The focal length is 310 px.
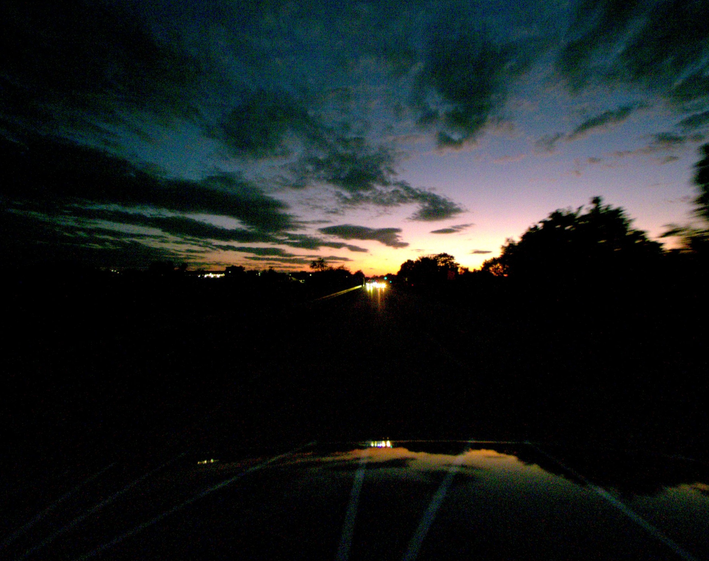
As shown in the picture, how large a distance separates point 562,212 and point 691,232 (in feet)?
48.2

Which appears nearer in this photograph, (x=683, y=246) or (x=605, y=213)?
(x=683, y=246)

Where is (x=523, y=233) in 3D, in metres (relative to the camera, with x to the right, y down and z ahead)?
(23.88, -6.19, 40.15)

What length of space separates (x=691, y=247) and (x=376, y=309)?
2009cm

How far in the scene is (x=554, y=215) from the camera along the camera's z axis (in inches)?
1274

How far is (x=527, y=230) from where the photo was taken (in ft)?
125

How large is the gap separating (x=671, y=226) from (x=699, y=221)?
1318mm

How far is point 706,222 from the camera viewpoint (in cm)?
1723

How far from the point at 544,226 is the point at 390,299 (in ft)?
71.0

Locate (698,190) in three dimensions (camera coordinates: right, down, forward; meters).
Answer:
(20.55, -5.17, 16.62)

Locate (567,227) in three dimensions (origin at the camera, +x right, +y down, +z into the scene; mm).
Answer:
(24941, -5858, 33168)

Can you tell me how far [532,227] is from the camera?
37.5 metres

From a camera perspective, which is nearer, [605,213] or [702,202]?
[702,202]

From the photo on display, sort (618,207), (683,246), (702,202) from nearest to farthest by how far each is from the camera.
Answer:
(702,202), (683,246), (618,207)

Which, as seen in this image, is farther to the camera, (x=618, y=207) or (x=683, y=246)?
(x=618, y=207)

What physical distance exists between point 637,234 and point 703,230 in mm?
7627

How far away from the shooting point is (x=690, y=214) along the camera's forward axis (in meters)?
17.4

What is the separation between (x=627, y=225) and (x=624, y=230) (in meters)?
0.55

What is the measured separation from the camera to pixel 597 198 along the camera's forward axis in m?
26.5

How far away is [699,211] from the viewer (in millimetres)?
17317

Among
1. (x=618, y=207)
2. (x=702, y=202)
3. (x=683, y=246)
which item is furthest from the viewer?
(x=618, y=207)

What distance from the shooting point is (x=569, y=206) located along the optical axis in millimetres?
33131

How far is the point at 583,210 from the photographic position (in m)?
32.1
